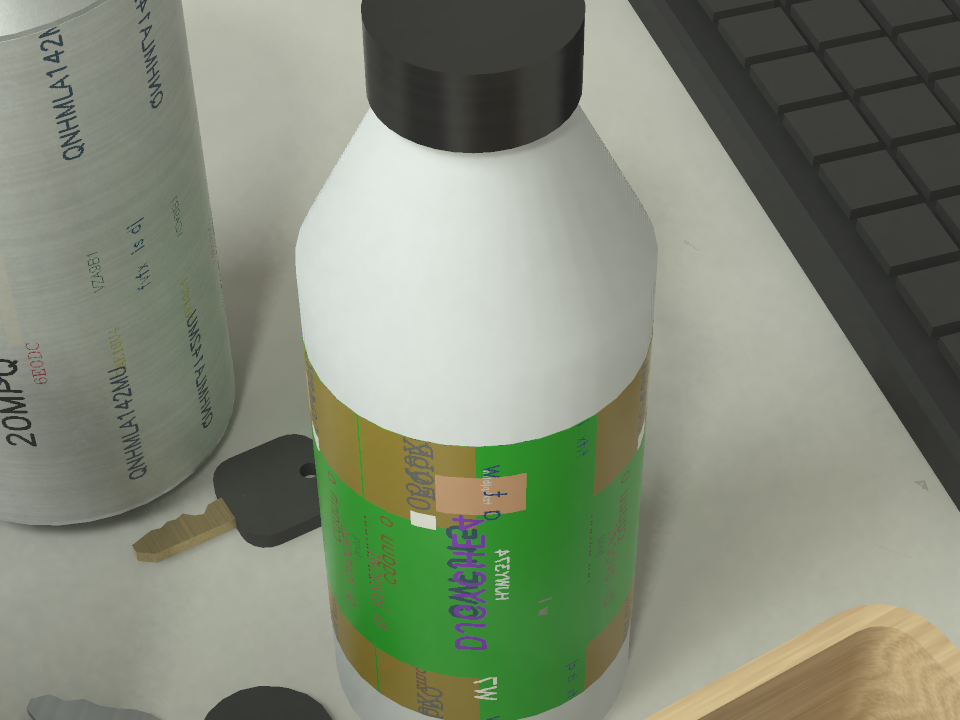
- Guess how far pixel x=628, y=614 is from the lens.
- 34 cm
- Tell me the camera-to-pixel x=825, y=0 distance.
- 48 cm
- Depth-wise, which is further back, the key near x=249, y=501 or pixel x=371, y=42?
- The key near x=249, y=501
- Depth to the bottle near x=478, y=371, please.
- 28 cm
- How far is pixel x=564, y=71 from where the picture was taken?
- 26 cm
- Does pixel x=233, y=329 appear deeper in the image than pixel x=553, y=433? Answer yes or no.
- Yes
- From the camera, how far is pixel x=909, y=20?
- 47 cm
